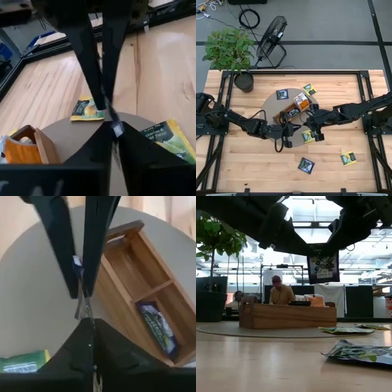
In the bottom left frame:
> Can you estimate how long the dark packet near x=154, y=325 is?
About 64 mm.
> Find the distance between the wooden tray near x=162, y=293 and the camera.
About 265 mm.
